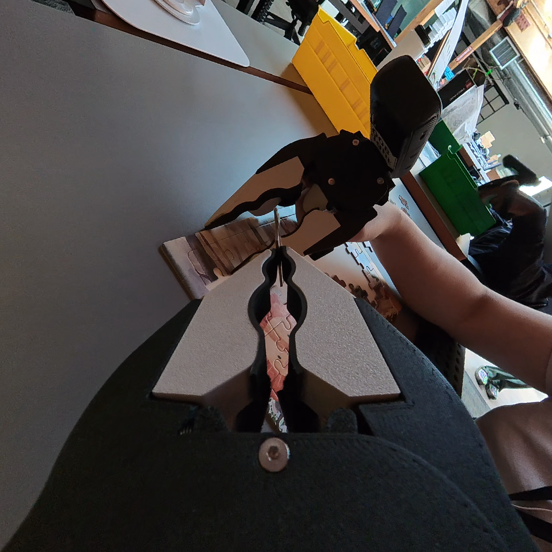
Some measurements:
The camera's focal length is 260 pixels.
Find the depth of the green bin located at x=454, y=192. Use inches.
roughly 32.8 inches
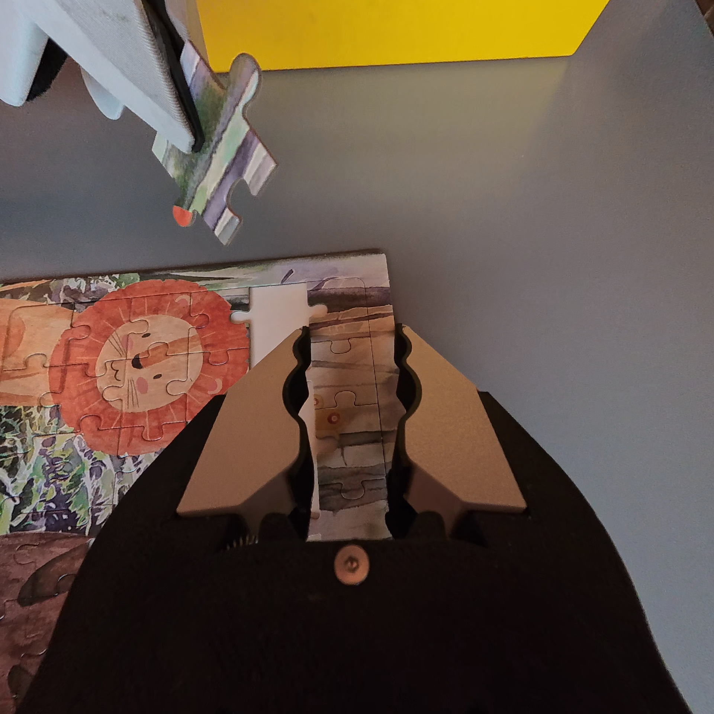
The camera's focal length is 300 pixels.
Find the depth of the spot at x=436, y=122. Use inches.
roughly 7.4 inches
